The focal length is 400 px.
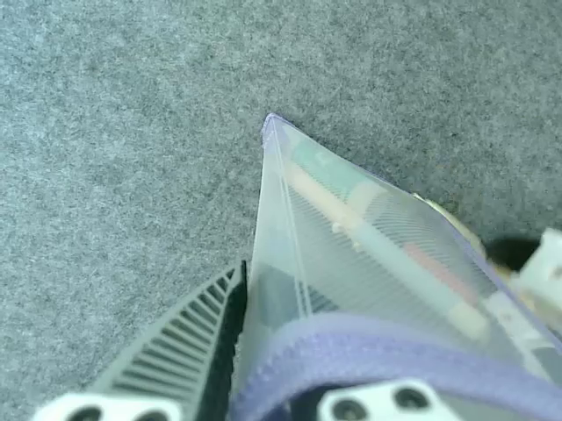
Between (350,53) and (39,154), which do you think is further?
(350,53)

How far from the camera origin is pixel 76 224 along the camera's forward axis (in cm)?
24.7

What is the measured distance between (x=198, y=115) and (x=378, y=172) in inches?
5.01

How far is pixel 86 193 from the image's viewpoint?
246 millimetres

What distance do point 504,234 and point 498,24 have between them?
0.152m

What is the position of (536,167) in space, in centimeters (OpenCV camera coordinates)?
(19.0, -3.2, 29.5)

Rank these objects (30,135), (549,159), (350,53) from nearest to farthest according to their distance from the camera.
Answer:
(30,135) < (350,53) < (549,159)

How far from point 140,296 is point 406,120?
214 millimetres

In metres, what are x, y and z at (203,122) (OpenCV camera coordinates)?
(-0.049, -0.057, 0.255)

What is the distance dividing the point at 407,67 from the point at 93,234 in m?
0.236

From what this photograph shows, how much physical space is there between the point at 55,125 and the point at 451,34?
0.884ft

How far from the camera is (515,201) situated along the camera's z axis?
29.3 centimetres

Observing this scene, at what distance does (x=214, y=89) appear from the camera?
0.834 feet

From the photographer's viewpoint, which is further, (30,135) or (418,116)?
(418,116)

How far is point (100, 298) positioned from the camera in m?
0.252

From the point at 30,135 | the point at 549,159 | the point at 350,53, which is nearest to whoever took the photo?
the point at 30,135

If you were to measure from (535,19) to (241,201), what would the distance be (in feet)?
0.831

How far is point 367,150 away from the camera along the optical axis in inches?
10.76

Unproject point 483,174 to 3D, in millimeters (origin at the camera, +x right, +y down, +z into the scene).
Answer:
(148, -27, 288)

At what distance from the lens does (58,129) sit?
0.791 ft

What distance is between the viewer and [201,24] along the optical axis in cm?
25.1

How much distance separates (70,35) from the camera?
239 mm
